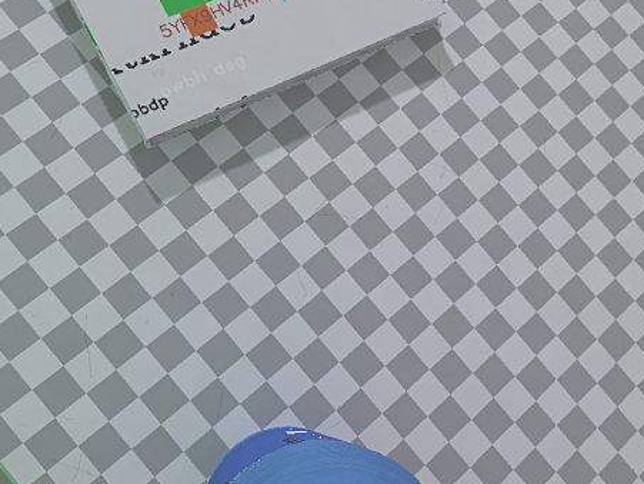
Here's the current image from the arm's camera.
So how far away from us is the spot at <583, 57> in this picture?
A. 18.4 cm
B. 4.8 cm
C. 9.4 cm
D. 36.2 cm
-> D.
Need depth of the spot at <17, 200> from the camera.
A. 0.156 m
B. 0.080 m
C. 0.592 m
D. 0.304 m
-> D.
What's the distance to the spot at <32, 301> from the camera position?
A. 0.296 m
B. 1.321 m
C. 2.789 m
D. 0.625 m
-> A.
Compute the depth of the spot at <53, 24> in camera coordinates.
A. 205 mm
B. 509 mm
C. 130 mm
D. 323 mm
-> D.
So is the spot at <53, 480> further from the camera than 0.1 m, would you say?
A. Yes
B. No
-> A.
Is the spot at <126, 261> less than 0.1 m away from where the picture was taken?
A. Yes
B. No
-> B.
